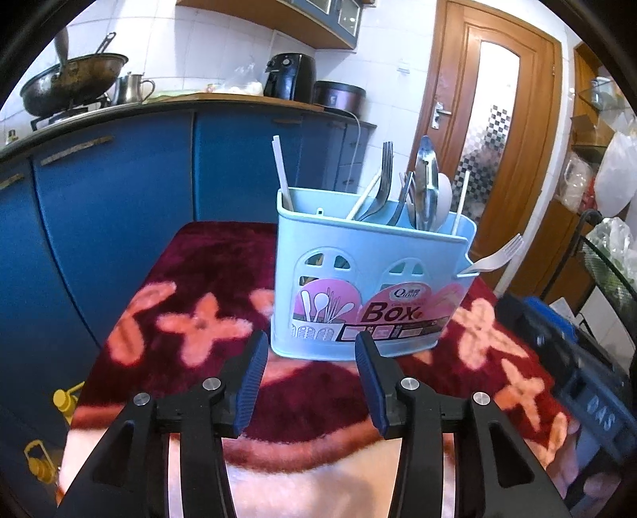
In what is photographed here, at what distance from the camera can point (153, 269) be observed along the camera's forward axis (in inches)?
11.47

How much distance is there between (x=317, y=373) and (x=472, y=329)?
22.6 cm

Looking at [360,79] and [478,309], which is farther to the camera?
[360,79]

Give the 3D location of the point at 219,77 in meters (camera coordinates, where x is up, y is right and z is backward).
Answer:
(0.916, -0.443, -0.819)

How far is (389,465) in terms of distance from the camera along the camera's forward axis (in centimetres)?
13.6

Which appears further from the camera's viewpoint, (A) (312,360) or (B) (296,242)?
(A) (312,360)

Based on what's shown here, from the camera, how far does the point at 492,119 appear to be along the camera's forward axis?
3.042ft

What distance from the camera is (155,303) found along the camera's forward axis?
24.2 centimetres

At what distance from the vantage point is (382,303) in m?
0.184

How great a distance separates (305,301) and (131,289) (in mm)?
524

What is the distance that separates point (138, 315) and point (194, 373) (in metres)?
0.107

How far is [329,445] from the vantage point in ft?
0.488

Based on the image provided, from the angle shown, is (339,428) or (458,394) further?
(458,394)

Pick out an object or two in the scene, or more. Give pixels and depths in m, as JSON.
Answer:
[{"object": "glossy printed paper label", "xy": [382, 315], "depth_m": 0.197}, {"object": "white fork", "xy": [494, 257], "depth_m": 0.180}, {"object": "blanket", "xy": [191, 271], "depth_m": 0.302}, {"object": "utensil box", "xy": [370, 275], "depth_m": 0.172}, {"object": "tall spoon", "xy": [426, 179], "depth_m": 0.195}]

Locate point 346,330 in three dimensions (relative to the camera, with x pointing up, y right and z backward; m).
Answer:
(-0.049, 0.028, -0.204)

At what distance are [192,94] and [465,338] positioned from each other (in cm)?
67.2

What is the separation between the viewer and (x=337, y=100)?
1.110 metres

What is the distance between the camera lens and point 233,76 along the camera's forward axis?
720 mm
